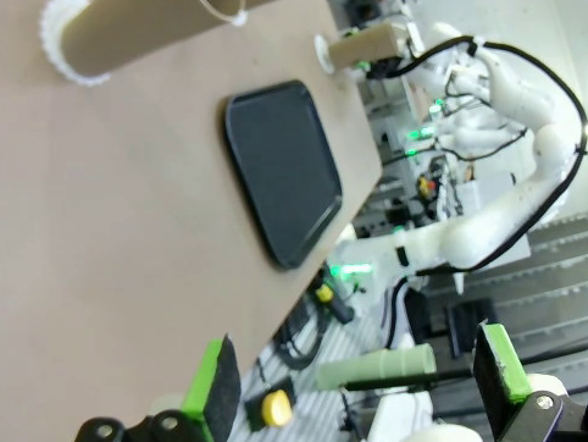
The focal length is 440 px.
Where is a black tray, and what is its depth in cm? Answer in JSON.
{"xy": [277, 143], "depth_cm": 70.2}
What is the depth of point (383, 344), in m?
1.373
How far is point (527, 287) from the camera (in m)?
4.569
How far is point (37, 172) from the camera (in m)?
0.305
